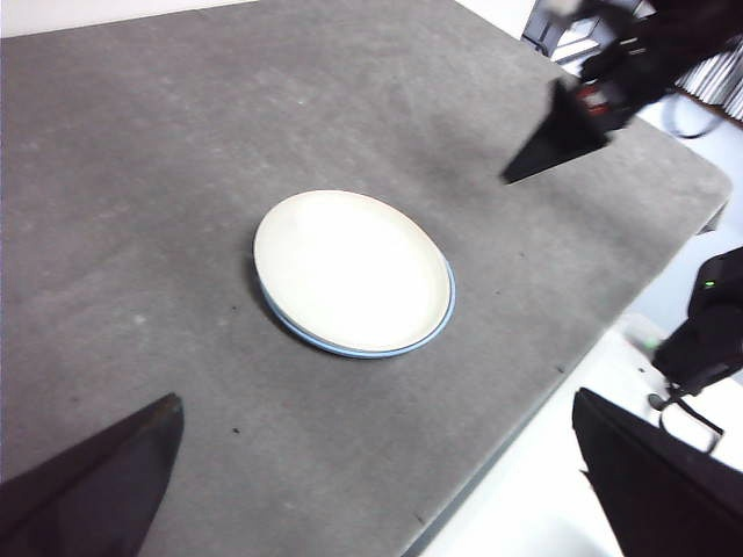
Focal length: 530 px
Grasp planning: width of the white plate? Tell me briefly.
Looks like 20.5 cm.
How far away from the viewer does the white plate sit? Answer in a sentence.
The depth is 54.3 cm.
